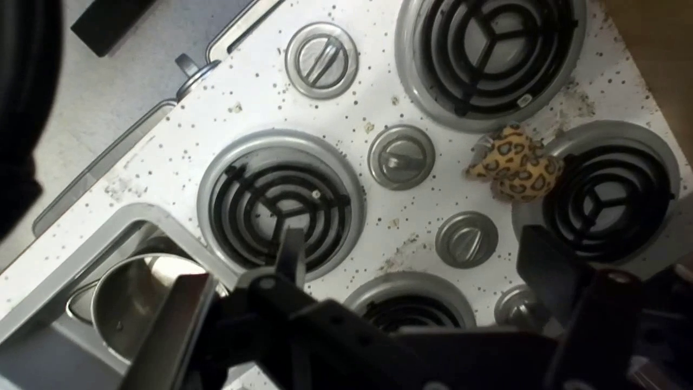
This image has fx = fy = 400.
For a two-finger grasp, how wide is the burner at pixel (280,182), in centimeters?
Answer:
Maybe 13.2 cm.
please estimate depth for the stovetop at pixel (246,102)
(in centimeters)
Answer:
Looks like 29.7 cm.
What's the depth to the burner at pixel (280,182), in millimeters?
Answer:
Estimated at 307 mm.
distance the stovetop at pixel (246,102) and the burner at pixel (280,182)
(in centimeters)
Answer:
Close to 6.5 cm.
